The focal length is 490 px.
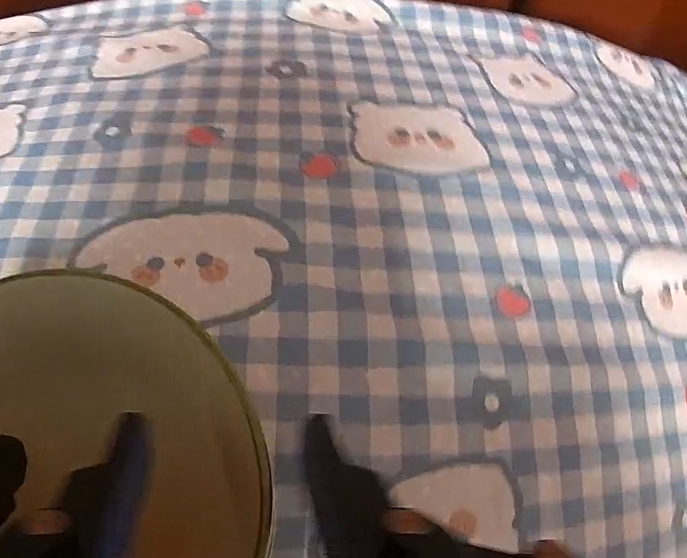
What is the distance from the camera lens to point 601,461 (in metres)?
0.229

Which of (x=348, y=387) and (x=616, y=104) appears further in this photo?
(x=616, y=104)

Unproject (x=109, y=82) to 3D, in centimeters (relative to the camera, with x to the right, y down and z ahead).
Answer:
(-17.2, -15.6, 32.8)

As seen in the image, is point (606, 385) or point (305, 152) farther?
point (305, 152)

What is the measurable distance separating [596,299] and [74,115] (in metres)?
0.376

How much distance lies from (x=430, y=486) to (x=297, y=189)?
0.593 feet

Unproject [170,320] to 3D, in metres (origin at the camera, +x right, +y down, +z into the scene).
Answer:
(-0.043, 0.010, 0.118)

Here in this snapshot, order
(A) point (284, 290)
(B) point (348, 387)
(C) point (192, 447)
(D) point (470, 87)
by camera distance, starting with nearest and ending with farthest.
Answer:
(C) point (192, 447)
(B) point (348, 387)
(A) point (284, 290)
(D) point (470, 87)

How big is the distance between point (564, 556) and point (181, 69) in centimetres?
38.1

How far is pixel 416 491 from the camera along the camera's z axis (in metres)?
0.208

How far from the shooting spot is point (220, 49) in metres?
0.364

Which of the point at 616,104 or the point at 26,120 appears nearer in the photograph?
the point at 26,120

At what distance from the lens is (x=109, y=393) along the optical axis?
0.123 meters

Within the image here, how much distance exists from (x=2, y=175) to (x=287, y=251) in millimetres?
202

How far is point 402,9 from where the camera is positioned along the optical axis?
427 millimetres

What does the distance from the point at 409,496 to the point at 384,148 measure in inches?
8.51

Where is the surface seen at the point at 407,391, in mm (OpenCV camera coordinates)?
(32, 53, 233)

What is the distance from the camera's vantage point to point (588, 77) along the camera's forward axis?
17.27 inches

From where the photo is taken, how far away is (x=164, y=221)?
26.4 centimetres

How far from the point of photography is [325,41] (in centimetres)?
38.8

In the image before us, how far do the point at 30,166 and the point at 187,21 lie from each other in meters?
0.208

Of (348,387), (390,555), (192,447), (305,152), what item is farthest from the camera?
(305,152)

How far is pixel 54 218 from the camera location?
0.254 metres
